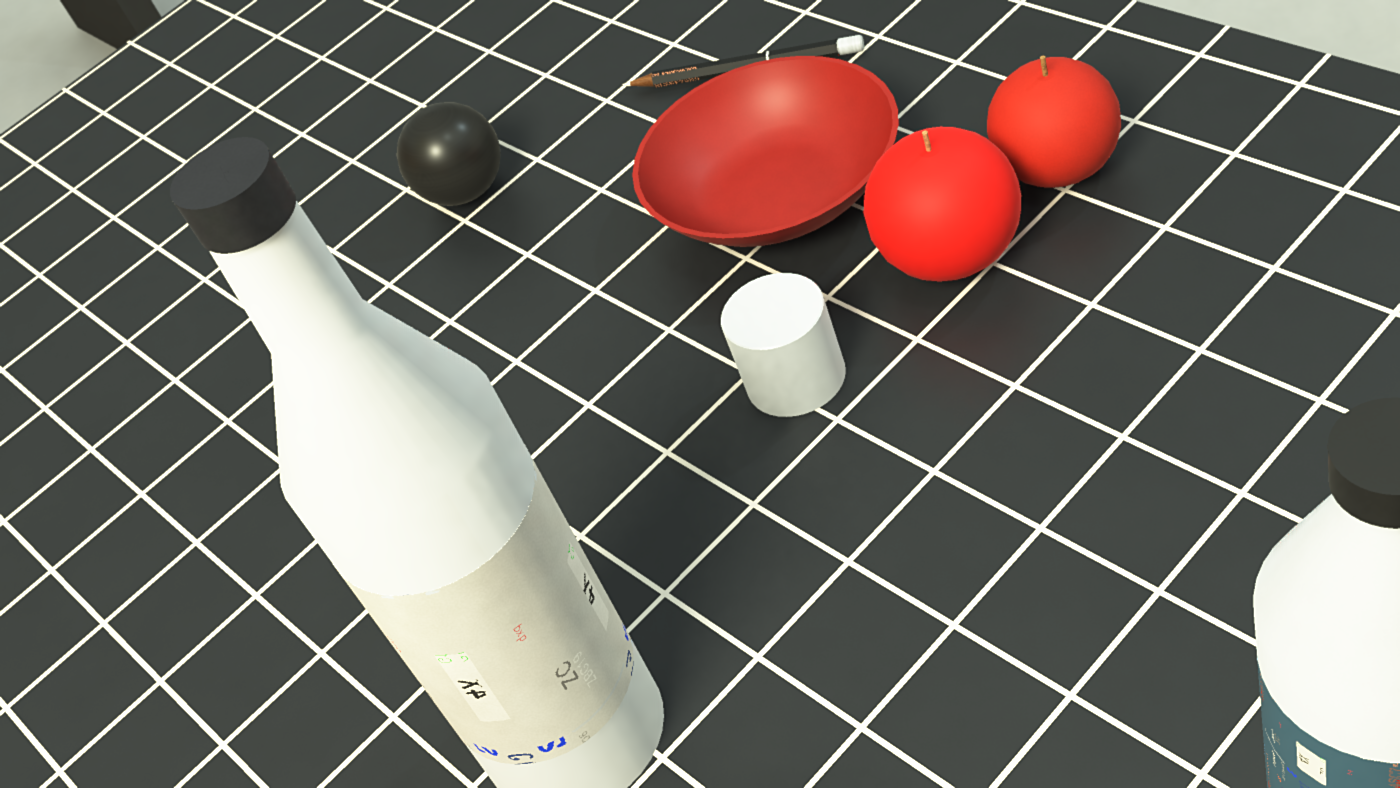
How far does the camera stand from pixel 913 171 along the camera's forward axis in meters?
0.75

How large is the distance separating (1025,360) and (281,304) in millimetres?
371

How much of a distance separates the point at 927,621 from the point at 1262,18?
5.963 ft

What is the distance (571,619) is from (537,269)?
32.6 centimetres

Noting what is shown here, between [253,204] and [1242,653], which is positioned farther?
[1242,653]

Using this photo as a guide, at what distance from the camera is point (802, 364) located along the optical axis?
73.7 cm

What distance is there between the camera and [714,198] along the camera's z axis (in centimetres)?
87.3

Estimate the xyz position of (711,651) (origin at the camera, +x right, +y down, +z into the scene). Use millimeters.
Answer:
(5, 105, 685)

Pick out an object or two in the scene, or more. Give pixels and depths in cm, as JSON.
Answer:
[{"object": "ball", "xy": [448, 153], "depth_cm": 89.6}, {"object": "bowl", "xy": [766, 150], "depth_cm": 88.7}]

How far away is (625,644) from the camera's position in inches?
25.04

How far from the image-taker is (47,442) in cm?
90.0

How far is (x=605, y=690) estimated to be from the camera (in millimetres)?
620

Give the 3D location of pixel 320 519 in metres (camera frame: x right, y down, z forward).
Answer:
(-0.120, 0.040, 0.527)

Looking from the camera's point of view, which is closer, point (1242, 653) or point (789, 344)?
point (1242, 653)

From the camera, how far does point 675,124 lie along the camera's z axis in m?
0.89

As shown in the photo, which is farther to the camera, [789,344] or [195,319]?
[195,319]

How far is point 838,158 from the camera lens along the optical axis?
0.87 metres

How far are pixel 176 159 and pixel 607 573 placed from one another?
49.1cm
